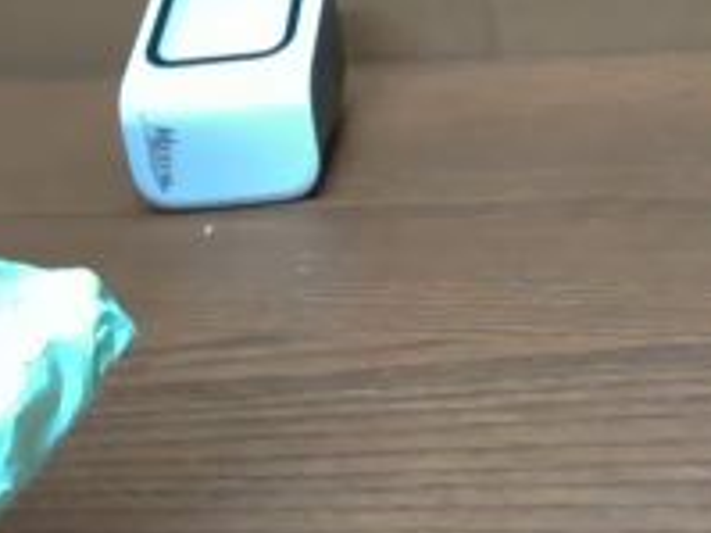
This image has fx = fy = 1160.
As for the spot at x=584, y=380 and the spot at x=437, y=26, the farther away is the spot at x=437, y=26.
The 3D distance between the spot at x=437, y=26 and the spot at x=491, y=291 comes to 9.6 inches.
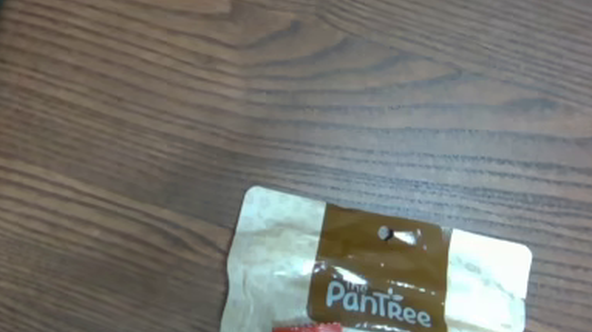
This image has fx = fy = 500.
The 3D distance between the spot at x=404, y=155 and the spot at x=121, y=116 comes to 6.2 inches.
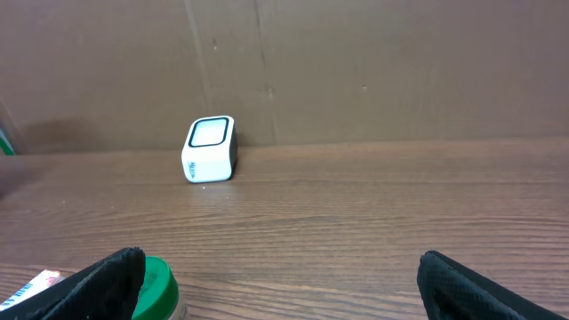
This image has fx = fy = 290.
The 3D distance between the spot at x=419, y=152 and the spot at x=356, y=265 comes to 12.3 inches.
